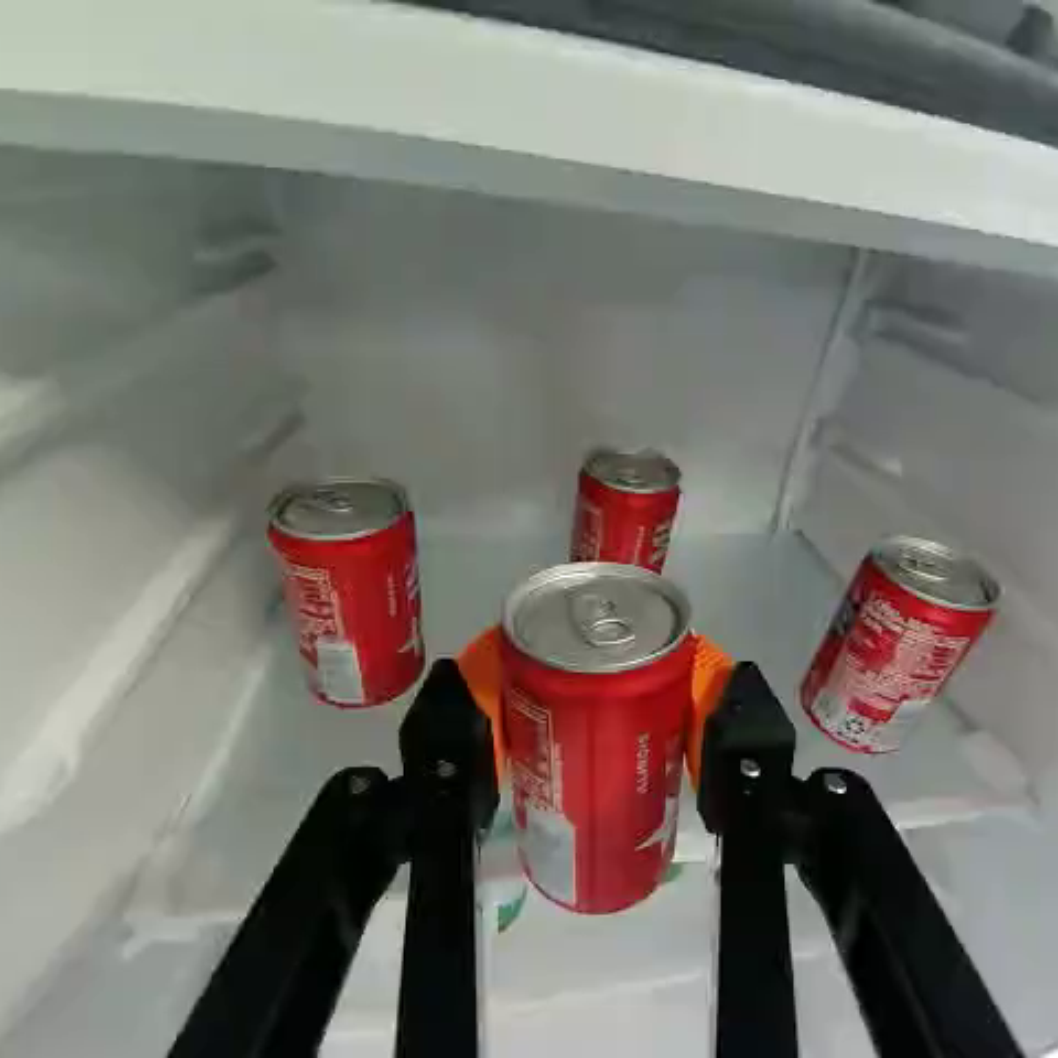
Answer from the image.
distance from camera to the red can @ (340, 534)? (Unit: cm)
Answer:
20.9 centimeters
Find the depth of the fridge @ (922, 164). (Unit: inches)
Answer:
3.8 inches
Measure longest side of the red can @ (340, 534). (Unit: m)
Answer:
0.107 meters
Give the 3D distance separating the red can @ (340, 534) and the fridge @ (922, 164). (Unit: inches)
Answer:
8.2 inches
